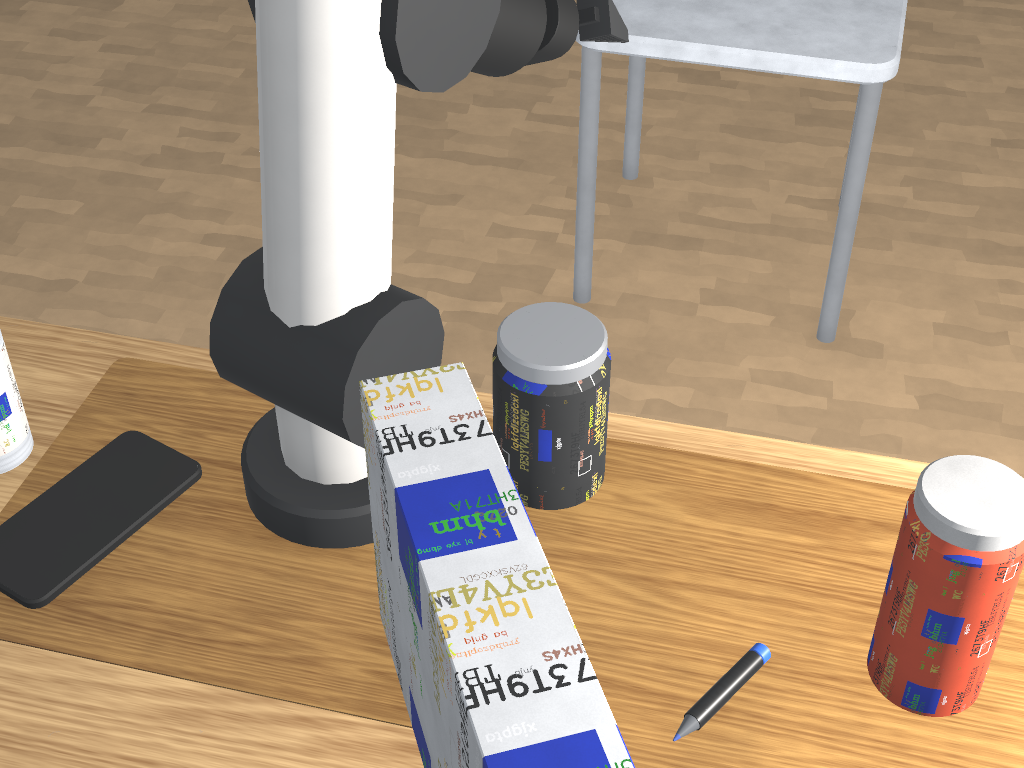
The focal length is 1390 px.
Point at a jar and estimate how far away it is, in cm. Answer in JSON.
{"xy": [949, 585], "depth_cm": 72.5}
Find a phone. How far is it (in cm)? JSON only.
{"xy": [89, 515], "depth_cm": 91.2}
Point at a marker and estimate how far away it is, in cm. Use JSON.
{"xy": [723, 690], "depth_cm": 79.9}
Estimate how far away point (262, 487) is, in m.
0.894
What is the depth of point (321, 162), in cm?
76.1
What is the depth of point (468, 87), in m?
2.723
